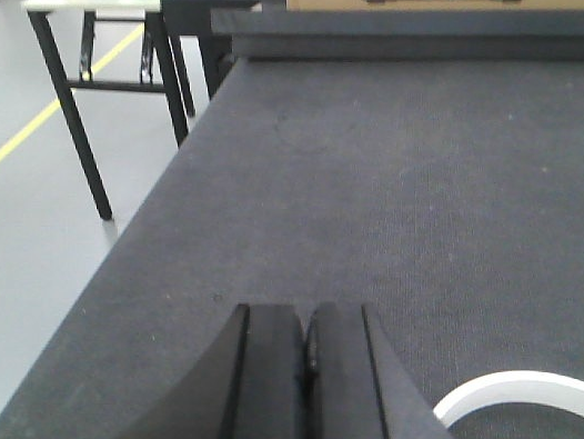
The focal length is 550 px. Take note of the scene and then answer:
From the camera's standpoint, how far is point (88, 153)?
1.78m

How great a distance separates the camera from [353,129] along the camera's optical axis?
704 millimetres

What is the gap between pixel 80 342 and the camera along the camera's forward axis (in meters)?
0.46

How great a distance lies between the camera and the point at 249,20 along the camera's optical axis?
2.810 feet

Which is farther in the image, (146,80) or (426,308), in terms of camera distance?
(146,80)

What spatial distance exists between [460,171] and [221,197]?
0.877 feet

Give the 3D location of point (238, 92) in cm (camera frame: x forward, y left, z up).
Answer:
(82.1, 8.2, 19.2)

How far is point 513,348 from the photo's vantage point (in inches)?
16.78

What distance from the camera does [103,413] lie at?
0.41m

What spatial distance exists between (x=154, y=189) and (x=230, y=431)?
58.1 centimetres

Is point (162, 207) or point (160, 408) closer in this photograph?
point (160, 408)

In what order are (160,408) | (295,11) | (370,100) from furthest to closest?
1. (295,11)
2. (370,100)
3. (160,408)

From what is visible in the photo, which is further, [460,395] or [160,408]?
[460,395]

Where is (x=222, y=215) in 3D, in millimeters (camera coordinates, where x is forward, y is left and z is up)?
(584, 74, 5)

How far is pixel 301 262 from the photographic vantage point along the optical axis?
0.52m

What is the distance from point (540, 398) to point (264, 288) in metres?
0.23

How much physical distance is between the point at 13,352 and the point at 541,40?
54.61 inches

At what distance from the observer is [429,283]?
0.48 metres

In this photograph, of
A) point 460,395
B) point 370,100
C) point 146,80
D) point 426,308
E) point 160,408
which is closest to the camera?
point 160,408

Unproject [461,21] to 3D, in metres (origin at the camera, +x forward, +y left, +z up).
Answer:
(0.805, -0.252, 0.295)

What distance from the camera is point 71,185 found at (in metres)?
2.00

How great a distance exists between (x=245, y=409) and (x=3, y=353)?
5.136 ft

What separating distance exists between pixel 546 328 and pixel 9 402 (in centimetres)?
41.3
